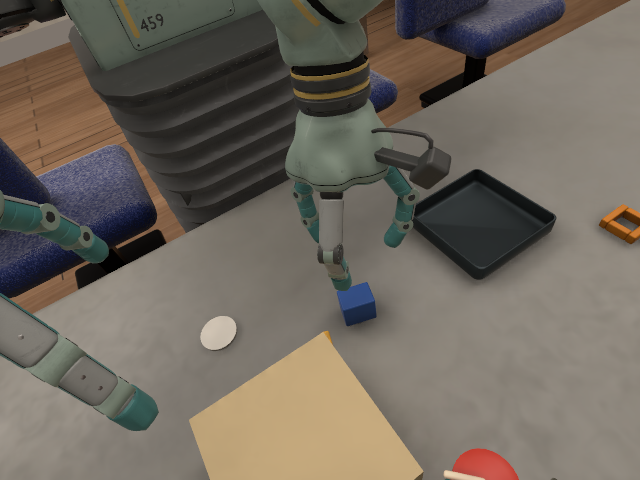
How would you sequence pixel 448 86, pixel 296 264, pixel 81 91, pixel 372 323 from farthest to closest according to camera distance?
pixel 81 91
pixel 448 86
pixel 296 264
pixel 372 323

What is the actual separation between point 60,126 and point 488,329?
304.6 centimetres

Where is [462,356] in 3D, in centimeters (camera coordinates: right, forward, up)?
(16.0, 43.6, -13.1)

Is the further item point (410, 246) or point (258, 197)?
point (258, 197)

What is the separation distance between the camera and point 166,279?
582 mm

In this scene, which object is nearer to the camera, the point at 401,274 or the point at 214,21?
the point at 401,274

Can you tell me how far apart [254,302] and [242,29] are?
406 millimetres

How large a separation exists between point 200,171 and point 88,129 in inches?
94.76

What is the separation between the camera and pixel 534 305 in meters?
0.46

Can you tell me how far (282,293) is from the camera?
531mm

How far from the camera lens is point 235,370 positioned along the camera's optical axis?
468 millimetres

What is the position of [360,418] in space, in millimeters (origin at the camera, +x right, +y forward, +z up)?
(33, 316, -145)

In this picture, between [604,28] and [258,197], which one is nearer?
[258,197]

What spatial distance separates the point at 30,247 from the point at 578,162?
1.27 m

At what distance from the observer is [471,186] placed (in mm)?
600

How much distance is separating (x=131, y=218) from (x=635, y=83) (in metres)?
1.19

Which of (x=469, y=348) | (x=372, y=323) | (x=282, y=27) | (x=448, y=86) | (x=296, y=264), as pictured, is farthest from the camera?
(x=448, y=86)

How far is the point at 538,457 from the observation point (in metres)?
0.36

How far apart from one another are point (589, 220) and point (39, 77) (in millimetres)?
4118

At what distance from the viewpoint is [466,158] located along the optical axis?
2.133 ft

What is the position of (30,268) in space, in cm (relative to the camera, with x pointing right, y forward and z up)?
(-76.1, 102.0, -7.5)

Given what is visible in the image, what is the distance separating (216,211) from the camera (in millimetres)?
675

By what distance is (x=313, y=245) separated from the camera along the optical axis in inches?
22.79
